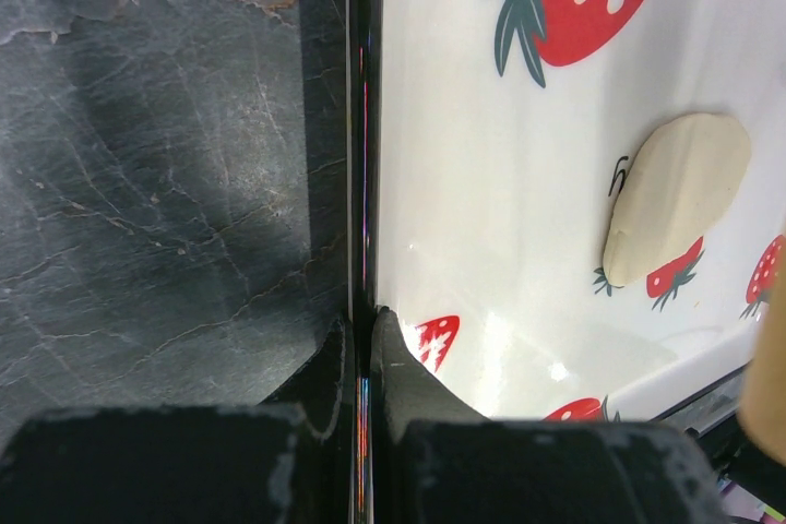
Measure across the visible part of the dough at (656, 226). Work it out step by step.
Real size ≈ 8.6 cm
Opposite edges: (622, 286), (720, 115)
Apparent size = √((720 - 622)² + (286 - 115)²) = 197 px
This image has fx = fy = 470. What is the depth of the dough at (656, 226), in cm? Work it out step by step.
Depth = focal length · real size / apparent size = 470 · 8.6 / 197 = 20.5 cm
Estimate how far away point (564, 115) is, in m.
0.161
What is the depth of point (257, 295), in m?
0.133
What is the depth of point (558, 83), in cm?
15.4
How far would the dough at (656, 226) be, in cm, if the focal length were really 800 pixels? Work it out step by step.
Depth = focal length · real size / apparent size = 800 · 8.6 / 197 = 34.9 cm
